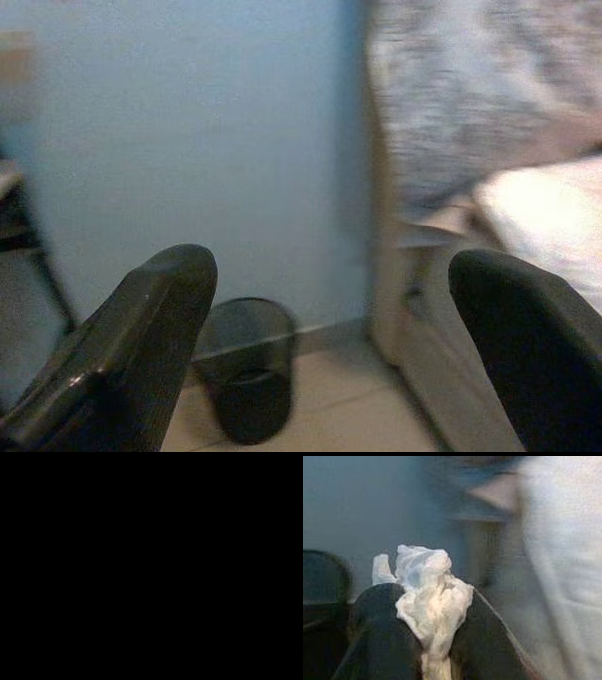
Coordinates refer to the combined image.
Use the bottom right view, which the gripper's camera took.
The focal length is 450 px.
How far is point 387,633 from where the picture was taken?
6.9 cm

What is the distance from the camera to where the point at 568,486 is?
1.838ft

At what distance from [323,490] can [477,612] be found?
2.736 ft

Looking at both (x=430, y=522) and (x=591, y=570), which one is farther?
(x=430, y=522)

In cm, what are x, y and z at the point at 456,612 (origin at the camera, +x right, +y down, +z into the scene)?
(0.1, 0.7, 7.6)

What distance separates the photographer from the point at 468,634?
72 mm

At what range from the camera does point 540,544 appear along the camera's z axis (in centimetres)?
52.9

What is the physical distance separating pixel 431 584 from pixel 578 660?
37.7cm

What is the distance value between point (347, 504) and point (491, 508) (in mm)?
337

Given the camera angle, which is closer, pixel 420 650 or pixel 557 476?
pixel 420 650

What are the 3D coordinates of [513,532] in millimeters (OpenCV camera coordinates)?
(77, -46, 605)

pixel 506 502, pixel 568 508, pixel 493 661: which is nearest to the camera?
pixel 493 661

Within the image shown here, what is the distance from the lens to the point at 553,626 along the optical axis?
1.578 feet

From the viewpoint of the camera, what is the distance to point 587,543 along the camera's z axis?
496 mm

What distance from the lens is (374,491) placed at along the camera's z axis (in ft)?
2.85

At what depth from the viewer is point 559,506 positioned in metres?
0.54

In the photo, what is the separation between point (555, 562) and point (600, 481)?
0.407ft
